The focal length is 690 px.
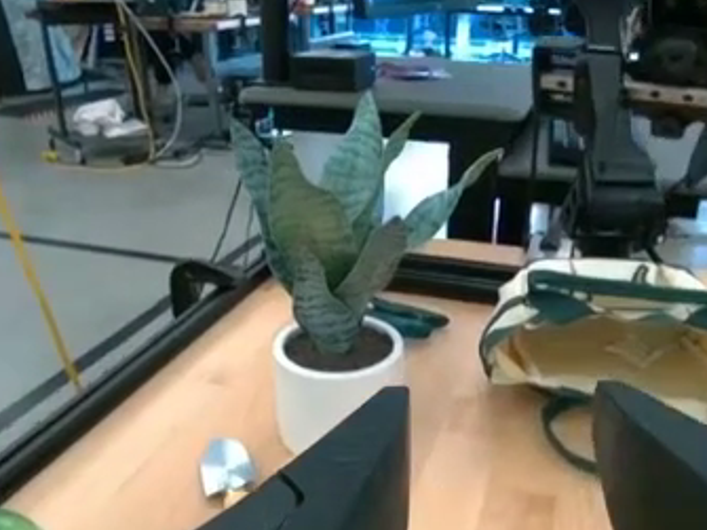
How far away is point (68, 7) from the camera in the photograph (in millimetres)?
4232

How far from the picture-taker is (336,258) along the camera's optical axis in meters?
0.441

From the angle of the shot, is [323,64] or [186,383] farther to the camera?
[323,64]

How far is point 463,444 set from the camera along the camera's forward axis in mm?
502

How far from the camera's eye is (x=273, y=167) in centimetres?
39.1

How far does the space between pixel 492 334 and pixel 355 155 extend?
171mm

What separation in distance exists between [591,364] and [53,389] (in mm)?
1969

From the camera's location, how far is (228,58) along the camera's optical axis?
4843 millimetres

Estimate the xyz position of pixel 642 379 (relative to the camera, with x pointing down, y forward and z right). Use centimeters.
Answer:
(9.1, 51.8, 23.0)

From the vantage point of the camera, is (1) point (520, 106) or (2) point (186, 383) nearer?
(2) point (186, 383)

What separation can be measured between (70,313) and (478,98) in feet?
6.589

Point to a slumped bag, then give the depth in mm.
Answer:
[623, 332], 507 mm

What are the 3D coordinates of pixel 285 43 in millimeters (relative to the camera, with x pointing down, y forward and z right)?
(-345, 1095, -101)

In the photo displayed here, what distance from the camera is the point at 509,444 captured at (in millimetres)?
500

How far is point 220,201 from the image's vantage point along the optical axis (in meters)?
3.788

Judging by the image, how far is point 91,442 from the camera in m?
0.519

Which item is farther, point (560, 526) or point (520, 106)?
point (520, 106)

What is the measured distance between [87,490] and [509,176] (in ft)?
2.377
